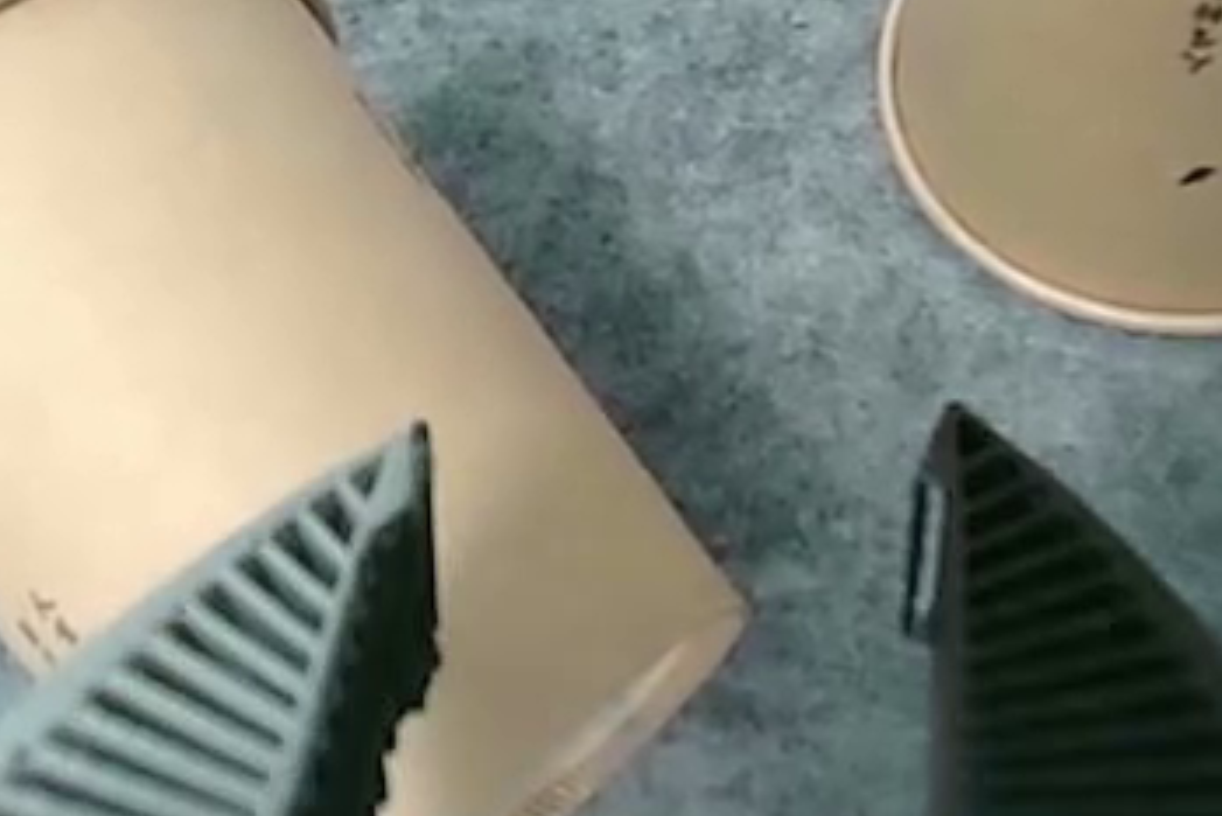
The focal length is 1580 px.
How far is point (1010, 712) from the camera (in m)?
0.092
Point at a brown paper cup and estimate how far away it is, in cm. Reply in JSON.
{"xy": [96, 260], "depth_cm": 15.7}
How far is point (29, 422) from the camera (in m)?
0.154
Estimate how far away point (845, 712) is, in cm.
18.7
